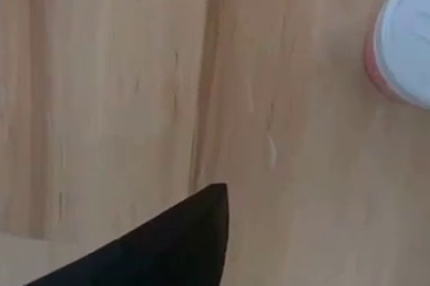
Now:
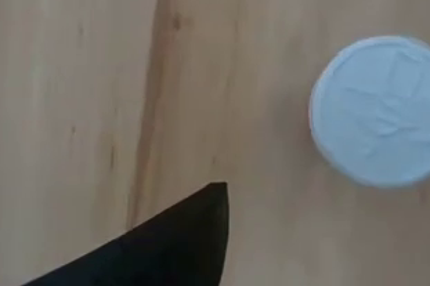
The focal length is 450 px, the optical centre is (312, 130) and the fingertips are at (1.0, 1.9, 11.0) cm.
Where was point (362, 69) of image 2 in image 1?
out of view
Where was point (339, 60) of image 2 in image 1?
out of view
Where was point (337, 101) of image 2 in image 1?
[405, 25]
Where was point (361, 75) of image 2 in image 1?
out of view
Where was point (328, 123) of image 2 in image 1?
[396, 48]
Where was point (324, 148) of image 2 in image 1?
[389, 74]
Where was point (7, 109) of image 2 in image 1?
[75, 66]
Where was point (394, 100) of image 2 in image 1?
out of view
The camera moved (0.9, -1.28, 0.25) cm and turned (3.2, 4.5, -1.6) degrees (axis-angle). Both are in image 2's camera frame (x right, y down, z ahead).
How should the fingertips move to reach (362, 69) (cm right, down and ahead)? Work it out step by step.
Same point in image 1: out of view, so can't triangulate
Depth by eye ≈ 11.5 cm
Right of the camera = (x − centre x) × depth / focal length = (362 − 312) × 11.5 / 450 = 1.3 cm
Down from the camera = (y − centre y) × depth / focal length = (69 − 130) × 11.5 / 450 = -1.6 cm
From the fingertips = (right, down, depth) − fingertips = (1.3, -1.6, 11.5) − (1.0, 1.9, 11.0) = (0.3, -3.5, 0.5) cm
Would closing now pinch that exact spot? no
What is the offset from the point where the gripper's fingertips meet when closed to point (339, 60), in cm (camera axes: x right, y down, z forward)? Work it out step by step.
Same point in image 1: out of view, so can't triangulate
Depth by eye ≈ 11.4 cm
Right of the camera = (x − centre x) × depth / focal length = (339 − 312) × 11.4 / 450 = 0.7 cm
Down from the camera = (y − centre y) × depth / focal length = (60 − 130) × 11.4 / 450 = -1.8 cm
From the fingertips = (right, down, depth) − fingertips = (0.7, -1.8, 11.4) − (1.0, 1.9, 11.0) = (-0.3, -3.7, 0.4) cm
Would closing now pinch that exact spot? no
